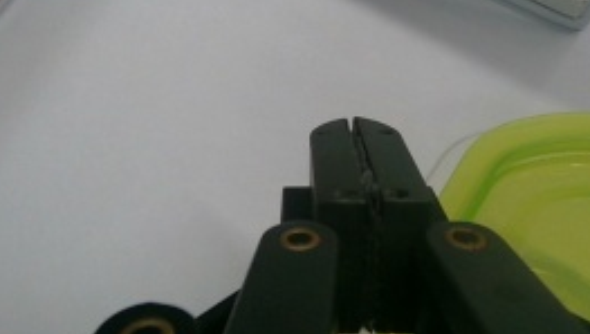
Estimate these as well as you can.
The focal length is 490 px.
Question: How much distance separates the camera from point (x=23, y=187)? Roughly is fine.
Answer: 18 centimeters

Question: Where in the image do you see the smooth white tabletop, and how far from the camera (in centimeters)?
Answer: (x=171, y=66), 20 centimeters

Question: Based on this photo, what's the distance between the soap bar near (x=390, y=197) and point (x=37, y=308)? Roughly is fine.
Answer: I can't find the soap bar in this picture.

